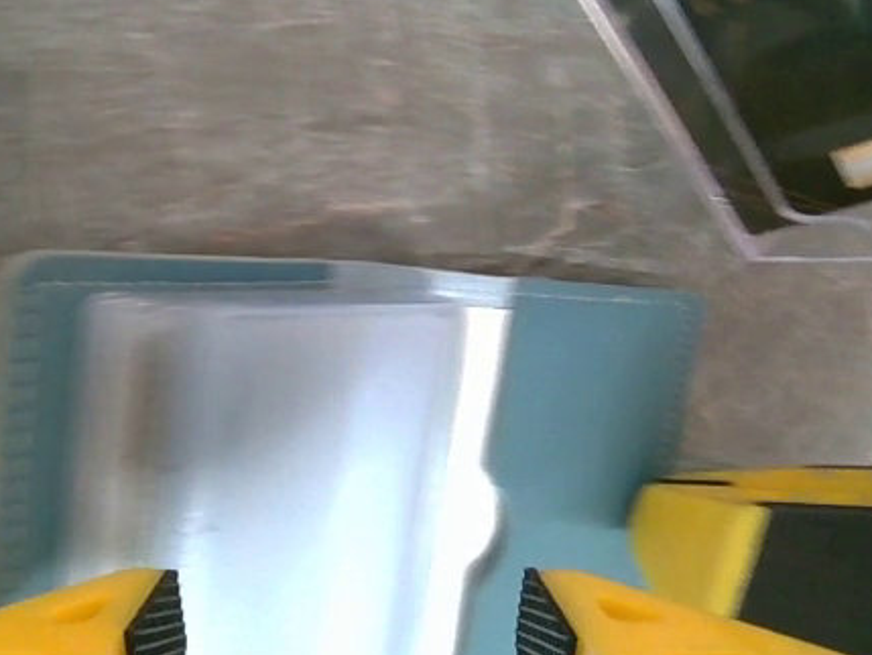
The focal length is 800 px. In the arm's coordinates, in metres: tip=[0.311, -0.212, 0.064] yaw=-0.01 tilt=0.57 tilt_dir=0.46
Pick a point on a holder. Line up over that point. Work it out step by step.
Holder: pixel (594, 411)
Spot straight below the gripper: (261, 520)
Offset right in the image ≈ 0.088 m
Offset up in the image ≈ -0.005 m (measured parallel to the ground, though from here the point appears above the landing spot)
Image right, in the arm's axes = (cos(yaw), sin(yaw)) = (cos(-0.01), sin(-0.01)) = (1.000, -0.010)
Image up, in the arm's axes = (-sin(yaw), cos(yaw)) = (0.010, 1.000)
Move = offset right × image right + offset up × image up = 0.088 × (1.000, -0.010) + (-0.005) × (0.010, 1.000) = (0.088, -0.006) m
New position = tip + move = (0.311, -0.212) + (0.088, -0.006) = (0.399, -0.218) m
Distance to move = √(0.088² + (-0.006)²) = 0.088 m
Lined up already (within 0.02 m)? 0.088 ≥ 0.02, so no
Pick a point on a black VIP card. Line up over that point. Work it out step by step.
Black VIP card: pixel (797, 25)
Spot straight below the gripper: (261, 520)
Offset right in the image ≈ 0.110 m
Offset up in the image ≈ 0.073 m
Image right, in the arm's axes = (cos(yaw), sin(yaw)) = (cos(-0.01), sin(-0.01)) = (1.000, -0.010)
Image up, in the arm's axes = (-sin(yaw), cos(yaw)) = (0.010, 1.000)
Move = offset right × image right + offset up × image up = 0.110 × (1.000, -0.010) + 0.073 × (0.010, 1.000) = (0.111, 0.072) m
New position = tip + move = (0.311, -0.212) + (0.111, 0.072) = (0.422, -0.140) m
Distance to move = √(0.111² + 0.072²) = 0.132 m
Lined up already (within 0.02 m)? 0.132 ≥ 0.02, so no
